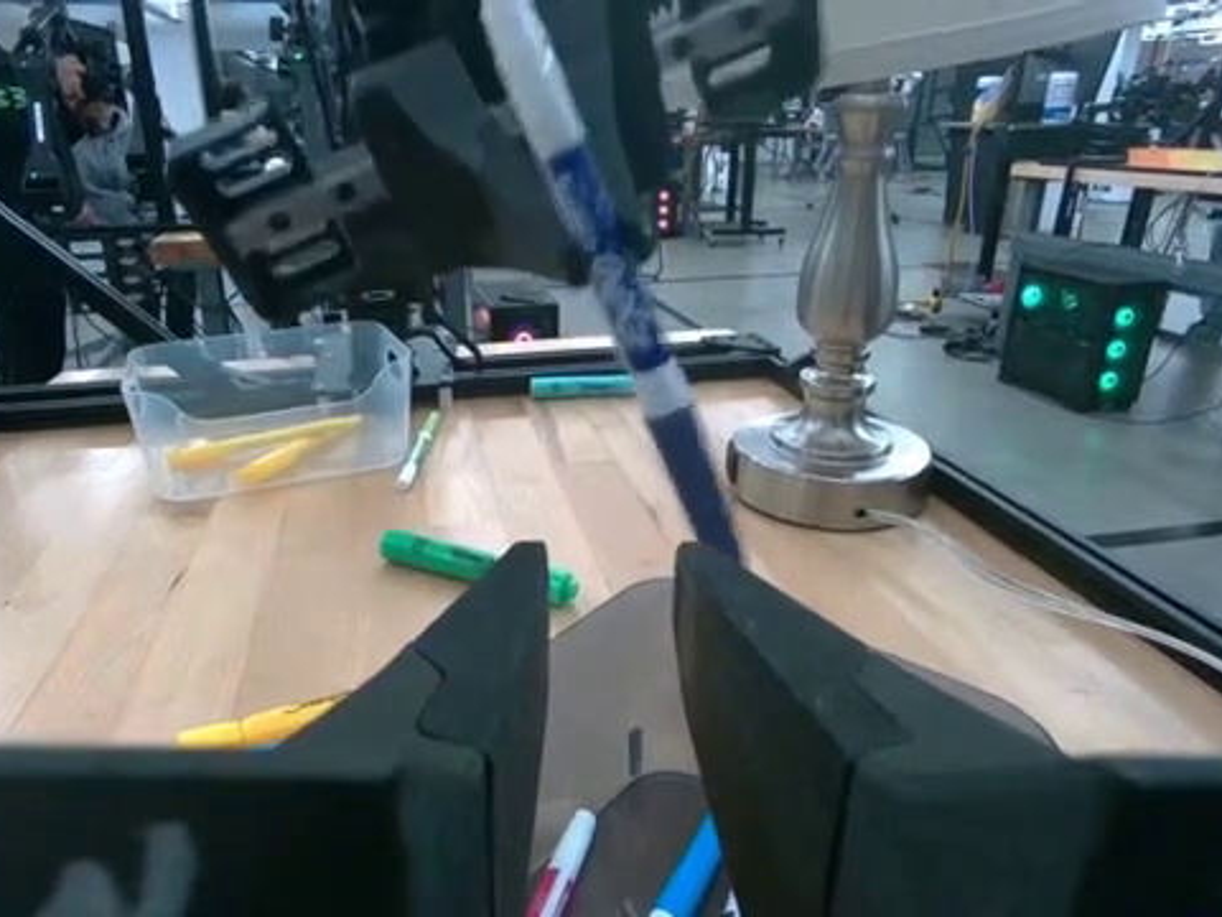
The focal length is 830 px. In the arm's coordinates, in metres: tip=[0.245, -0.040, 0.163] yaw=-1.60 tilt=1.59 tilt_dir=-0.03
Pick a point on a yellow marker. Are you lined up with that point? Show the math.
Yellow marker: pixel (248, 729)
Where the gripper would land if lowered straight down: below the picture
Gap right in the picture: about -0.125 m
Gap up in the picture: about 0.183 m
Picture right, in the arm's axes = (cos(yaw), sin(yaw)) = (cos(-1.60), sin(-1.60)) = (-0.029, -1.000)
Picture up, in the arm's axes = (-sin(yaw), cos(yaw)) = (1.000, -0.029)
Move = gap right * picture right + gap up * picture up = -0.125 * (-0.029, -1.000) + 0.183 * (1.000, -0.029) = (0.187, 0.120) m
Target = tip + move = (0.245, -0.040) + (0.187, 0.120) = (0.432, 0.080) m
Length of the move = sqrt(0.187^2 + 0.120^2) = 0.222 m
Lined up (within 0.02 m)? 0.222 >= 0.02, so no
